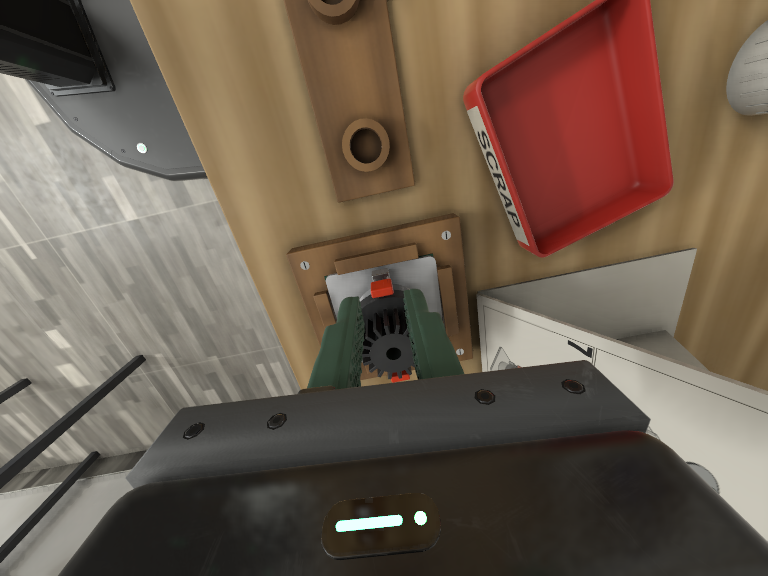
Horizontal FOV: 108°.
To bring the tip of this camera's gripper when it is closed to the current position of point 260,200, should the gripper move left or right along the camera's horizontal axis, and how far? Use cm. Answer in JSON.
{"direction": "left", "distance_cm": 9.4}

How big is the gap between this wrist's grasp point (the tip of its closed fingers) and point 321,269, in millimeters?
82

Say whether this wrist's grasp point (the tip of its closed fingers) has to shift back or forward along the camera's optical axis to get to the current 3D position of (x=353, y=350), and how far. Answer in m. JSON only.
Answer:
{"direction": "back", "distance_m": 0.047}

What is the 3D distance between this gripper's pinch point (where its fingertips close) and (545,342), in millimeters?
131

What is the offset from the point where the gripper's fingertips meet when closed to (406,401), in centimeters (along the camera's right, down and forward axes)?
(0.6, 1.6, -9.5)

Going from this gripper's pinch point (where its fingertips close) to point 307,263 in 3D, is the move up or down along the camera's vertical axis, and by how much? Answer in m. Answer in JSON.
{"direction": "up", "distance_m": 0.031}

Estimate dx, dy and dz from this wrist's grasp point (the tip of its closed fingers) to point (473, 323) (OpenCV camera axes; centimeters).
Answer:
(8.6, 2.2, 10.6)

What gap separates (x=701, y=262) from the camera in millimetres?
253

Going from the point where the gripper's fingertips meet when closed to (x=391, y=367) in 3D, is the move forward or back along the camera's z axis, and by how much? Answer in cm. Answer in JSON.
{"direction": "forward", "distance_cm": 3.1}

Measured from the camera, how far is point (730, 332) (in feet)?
0.939

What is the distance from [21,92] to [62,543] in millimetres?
1560

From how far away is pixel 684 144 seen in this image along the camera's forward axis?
212mm

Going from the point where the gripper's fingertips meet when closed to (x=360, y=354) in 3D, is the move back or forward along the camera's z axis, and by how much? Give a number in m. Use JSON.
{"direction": "back", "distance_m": 0.030}

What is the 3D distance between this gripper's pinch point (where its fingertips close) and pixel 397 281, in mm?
65

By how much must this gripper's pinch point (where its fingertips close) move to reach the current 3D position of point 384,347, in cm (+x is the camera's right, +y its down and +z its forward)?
(0.1, 2.8, 2.4)

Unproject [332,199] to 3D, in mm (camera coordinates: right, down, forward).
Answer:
(-40, -68, 218)

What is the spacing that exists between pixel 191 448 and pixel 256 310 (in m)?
1.136

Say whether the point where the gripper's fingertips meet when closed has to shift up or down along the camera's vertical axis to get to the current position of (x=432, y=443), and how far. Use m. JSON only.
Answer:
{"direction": "down", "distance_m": 0.020}

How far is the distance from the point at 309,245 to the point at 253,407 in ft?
0.553

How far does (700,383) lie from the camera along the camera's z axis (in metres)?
0.140
